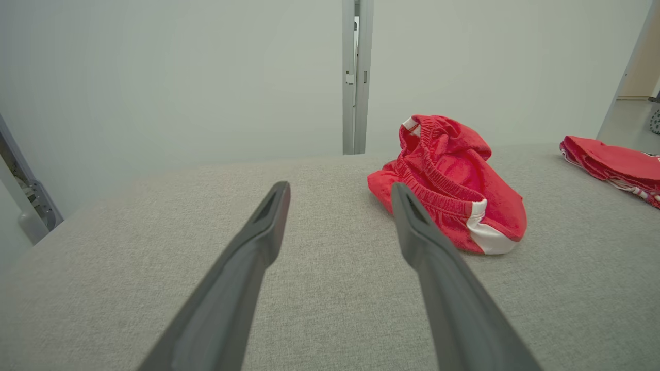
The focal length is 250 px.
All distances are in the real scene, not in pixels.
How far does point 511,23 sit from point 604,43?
1.245 ft

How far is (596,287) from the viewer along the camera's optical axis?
0.765 ft

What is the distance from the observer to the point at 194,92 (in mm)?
704

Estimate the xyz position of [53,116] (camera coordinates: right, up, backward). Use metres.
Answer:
(-0.801, 0.175, -0.681)

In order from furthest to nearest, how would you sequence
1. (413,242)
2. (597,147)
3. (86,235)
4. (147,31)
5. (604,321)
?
(147,31)
(597,147)
(86,235)
(604,321)
(413,242)

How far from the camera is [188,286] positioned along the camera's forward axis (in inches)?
9.55

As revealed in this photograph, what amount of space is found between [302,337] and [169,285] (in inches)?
5.74

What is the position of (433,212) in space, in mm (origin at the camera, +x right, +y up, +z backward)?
(114, -40, -274)

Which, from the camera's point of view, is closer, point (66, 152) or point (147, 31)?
point (147, 31)

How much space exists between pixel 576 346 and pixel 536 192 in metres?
0.237

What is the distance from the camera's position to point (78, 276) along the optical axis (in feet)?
0.843

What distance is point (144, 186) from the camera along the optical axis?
1.420 ft

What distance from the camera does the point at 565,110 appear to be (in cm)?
87.7

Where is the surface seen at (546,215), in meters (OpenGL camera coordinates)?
(0.287, -0.051, -0.322)

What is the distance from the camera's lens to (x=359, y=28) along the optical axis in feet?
2.244

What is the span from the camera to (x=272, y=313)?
0.719 feet

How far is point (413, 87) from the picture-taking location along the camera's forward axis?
2.544ft

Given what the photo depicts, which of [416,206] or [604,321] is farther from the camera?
[604,321]

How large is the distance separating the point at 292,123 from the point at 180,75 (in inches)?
13.16

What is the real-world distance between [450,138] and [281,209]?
28.9 centimetres

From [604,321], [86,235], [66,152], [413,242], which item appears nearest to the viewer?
[413,242]

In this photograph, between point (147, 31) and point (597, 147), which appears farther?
point (147, 31)

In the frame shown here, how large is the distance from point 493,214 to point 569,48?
91.1cm
